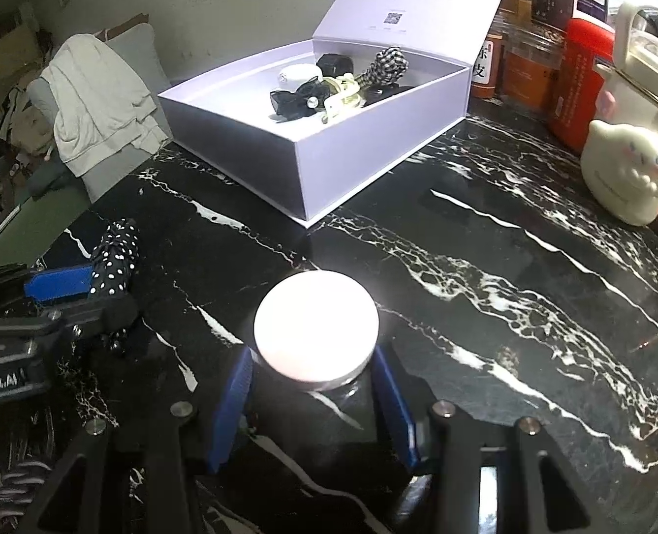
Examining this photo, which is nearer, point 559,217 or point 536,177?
point 559,217

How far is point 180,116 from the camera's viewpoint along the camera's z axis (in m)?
0.226

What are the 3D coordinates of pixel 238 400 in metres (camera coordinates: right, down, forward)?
(-0.030, 0.045, 0.092)

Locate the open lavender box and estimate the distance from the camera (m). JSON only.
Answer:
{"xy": [339, 162], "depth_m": 0.168}

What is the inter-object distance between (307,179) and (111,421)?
16.9 centimetres

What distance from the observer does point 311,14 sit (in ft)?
1.599

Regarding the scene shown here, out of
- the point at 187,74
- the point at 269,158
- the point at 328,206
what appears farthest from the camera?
the point at 187,74

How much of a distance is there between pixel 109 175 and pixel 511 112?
0.893 m

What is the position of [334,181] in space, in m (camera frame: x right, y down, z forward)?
(0.004, -0.051, 0.176)

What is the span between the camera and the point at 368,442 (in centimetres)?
10.8

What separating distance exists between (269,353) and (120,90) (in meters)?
0.931

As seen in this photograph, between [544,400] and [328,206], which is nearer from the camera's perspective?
[544,400]

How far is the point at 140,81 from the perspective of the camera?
652 millimetres

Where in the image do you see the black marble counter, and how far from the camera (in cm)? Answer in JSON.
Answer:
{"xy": [485, 275], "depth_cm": 15.2}

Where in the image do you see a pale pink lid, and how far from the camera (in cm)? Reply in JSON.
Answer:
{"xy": [316, 324], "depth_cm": 11.7}

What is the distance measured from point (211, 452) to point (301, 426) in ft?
0.193

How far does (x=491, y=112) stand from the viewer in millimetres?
283

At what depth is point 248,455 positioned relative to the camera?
0.106m

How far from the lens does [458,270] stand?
15.6 centimetres

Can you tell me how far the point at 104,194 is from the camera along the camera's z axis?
0.786 feet
